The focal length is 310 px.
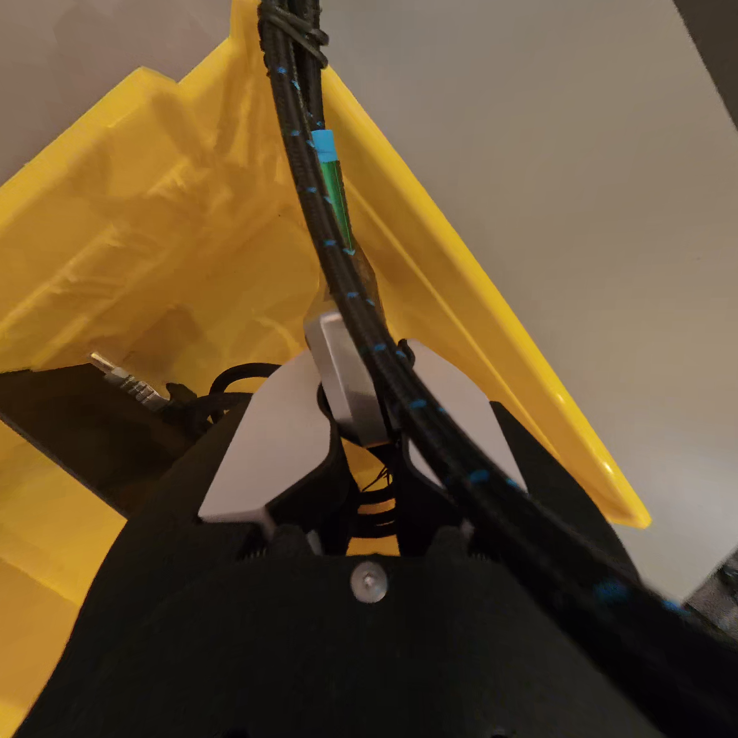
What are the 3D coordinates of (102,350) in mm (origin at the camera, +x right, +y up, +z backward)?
(-133, 9, -154)

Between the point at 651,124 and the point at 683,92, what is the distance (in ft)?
0.093

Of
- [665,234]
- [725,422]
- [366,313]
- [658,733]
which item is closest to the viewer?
[658,733]

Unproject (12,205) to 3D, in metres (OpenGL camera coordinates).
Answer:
(-0.093, 0.043, -0.081)

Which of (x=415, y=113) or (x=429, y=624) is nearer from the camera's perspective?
(x=429, y=624)

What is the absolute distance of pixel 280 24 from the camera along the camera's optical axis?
0.074m

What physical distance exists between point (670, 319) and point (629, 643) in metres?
0.270

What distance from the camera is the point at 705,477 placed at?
10.00 inches

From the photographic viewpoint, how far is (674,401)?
237 millimetres

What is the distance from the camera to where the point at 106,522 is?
0.610 ft

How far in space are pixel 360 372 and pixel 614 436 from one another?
0.812 ft

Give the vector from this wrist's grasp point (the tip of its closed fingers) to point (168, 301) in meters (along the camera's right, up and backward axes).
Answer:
(-0.106, 0.025, -0.020)

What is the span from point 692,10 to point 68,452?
1.336 feet

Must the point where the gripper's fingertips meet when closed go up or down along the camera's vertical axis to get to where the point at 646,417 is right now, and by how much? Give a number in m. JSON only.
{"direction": "down", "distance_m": 0.047}

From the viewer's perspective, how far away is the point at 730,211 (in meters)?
0.218

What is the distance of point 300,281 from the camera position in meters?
0.180

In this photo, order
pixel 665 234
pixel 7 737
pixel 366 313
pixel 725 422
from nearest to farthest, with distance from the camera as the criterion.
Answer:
pixel 366 313 → pixel 7 737 → pixel 665 234 → pixel 725 422

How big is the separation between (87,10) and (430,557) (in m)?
0.268

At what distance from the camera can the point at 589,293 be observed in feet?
0.699

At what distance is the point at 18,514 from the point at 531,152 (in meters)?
0.372

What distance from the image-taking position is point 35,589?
18.2 cm

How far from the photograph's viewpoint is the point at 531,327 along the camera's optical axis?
0.211 metres

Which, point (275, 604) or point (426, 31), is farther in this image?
point (426, 31)

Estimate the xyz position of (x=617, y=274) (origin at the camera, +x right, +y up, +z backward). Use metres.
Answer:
(0.172, 0.065, -0.214)

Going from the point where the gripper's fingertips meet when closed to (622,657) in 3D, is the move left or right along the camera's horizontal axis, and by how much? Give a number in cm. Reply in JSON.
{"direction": "right", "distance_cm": 3.4}

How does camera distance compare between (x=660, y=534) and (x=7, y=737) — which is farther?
(x=660, y=534)

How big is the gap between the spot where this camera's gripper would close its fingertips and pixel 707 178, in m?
0.269
